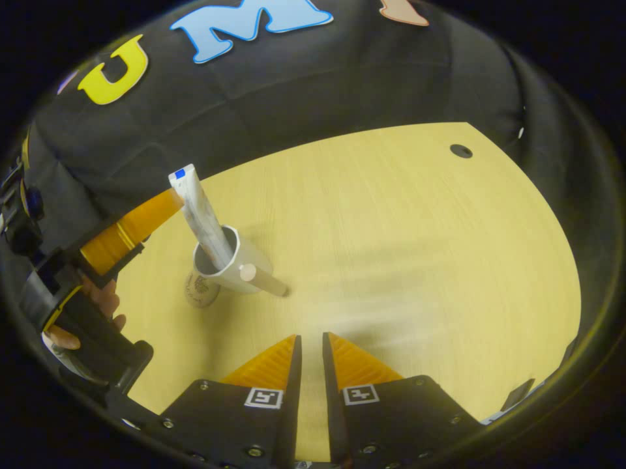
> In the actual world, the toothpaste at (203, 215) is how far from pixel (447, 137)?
54.0 centimeters
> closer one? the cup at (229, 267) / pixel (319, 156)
the cup at (229, 267)
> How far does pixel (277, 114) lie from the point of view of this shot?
46.8 centimeters
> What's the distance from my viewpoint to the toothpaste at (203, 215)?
20.7 centimeters
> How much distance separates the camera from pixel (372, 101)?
43.2 centimeters
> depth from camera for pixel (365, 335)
23.4 centimeters
